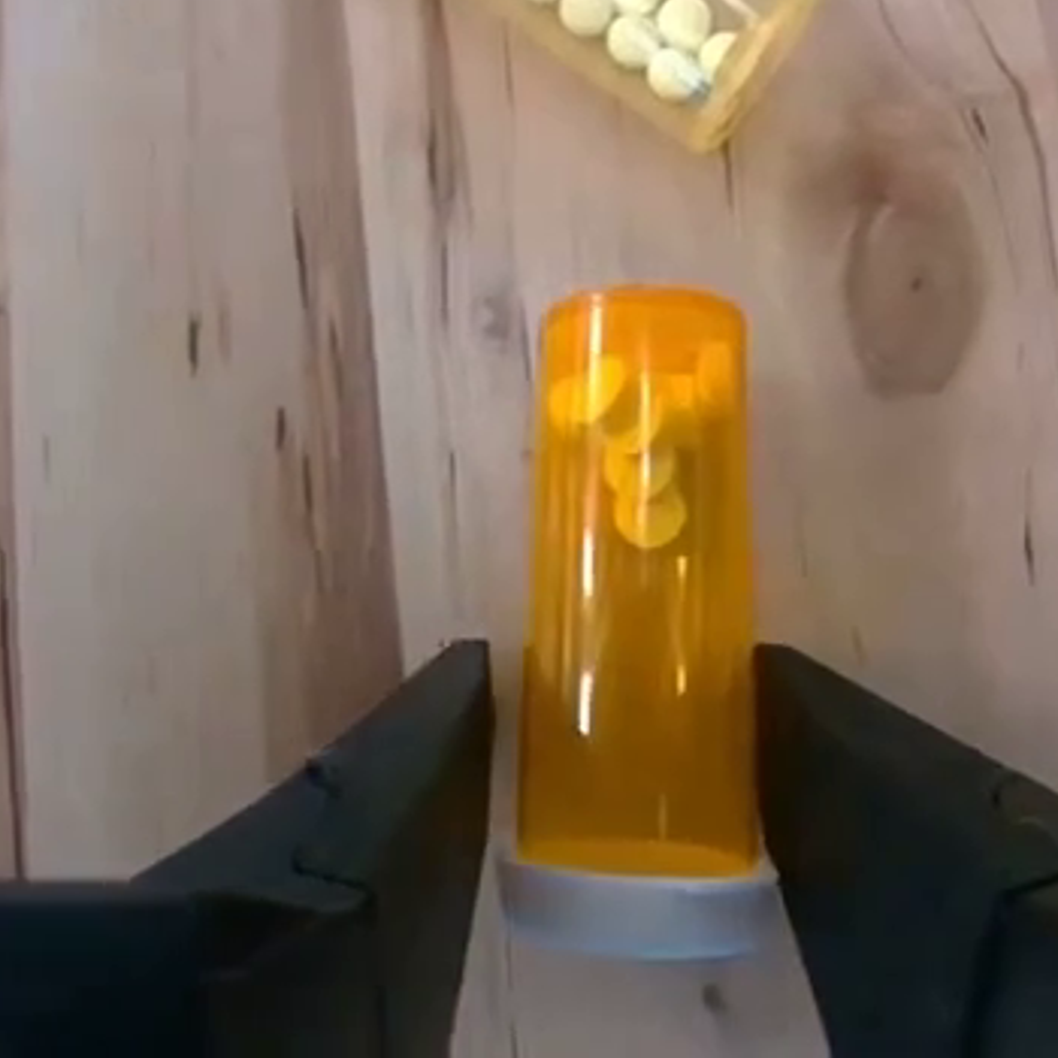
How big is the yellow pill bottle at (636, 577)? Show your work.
Actual span ≈ 6.6 cm
Endpoints: (636, 288), (636, 953)
Span in the image = 953 − 288 = 665 px
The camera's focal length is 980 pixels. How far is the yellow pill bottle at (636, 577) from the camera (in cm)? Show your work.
Distance from the camera = focal length × actual span ÷ span in the image = 980 × 6.6 ÷ 665 = 9.7 cm
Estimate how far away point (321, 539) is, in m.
0.12
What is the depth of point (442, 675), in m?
0.10
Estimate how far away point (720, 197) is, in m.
0.12
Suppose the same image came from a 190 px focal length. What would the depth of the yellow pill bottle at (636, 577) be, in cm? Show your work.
Distance from the camera = focal length × actual span ÷ span in the image = 190 × 6.6 ÷ 665 = 1.9 cm
